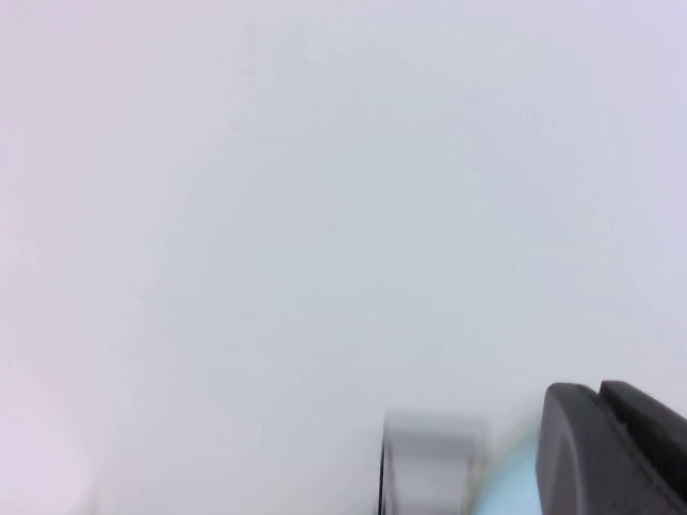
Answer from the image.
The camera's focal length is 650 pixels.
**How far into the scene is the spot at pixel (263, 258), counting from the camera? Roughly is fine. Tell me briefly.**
From the viewpoint of this photo, the spot at pixel (263, 258) is 60 cm away.

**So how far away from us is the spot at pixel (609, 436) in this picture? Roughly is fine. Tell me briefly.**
From the lens, the spot at pixel (609, 436) is about 9 cm away.

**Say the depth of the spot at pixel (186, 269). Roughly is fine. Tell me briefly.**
Looking through the camera, the spot at pixel (186, 269) is about 60 cm away.

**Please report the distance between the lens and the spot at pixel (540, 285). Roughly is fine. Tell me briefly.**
Measured from the camera, the spot at pixel (540, 285) is 58 cm away.

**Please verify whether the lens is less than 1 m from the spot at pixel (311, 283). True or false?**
True.

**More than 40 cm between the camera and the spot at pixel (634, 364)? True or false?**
True.

